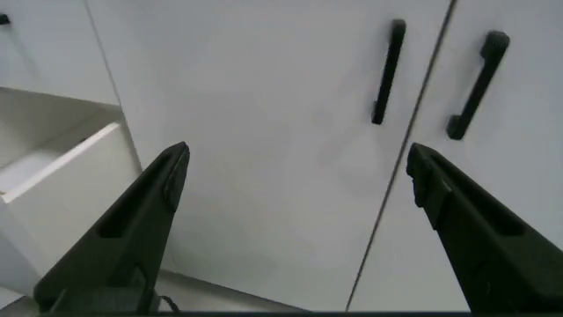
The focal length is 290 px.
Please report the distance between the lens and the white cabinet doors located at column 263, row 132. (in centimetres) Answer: It's roughly 39.6 cm from the lens.
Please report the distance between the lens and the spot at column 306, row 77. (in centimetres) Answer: It's roughly 33.5 cm from the lens.
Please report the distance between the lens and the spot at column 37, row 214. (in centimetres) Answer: It's roughly 35.7 cm from the lens.
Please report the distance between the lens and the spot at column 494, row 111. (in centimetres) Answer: It's roughly 31.5 cm from the lens.
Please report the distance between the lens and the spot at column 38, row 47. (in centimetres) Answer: It's roughly 39.9 cm from the lens.
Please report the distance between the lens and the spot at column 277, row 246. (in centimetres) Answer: It's roughly 55.1 cm from the lens.
